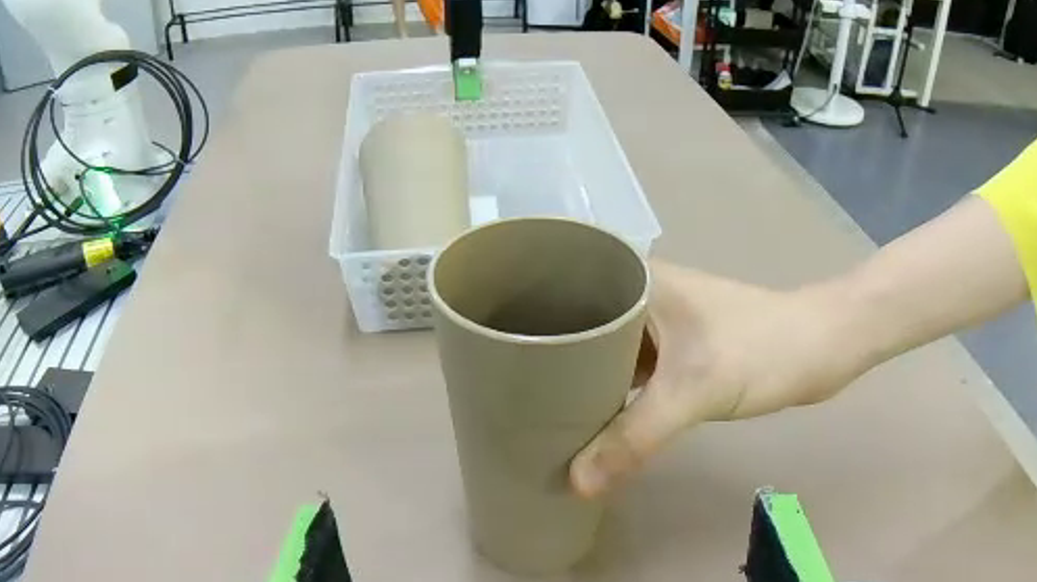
[request] What is the true 3D distance from the basket at (543, 151) to the tan cup at (539, 299) in m? Number only.
[reply] 0.427
[request] More than 0.09 m wide: is that true of the tan cup at (539, 299)? Reply YES or NO.
[reply] NO
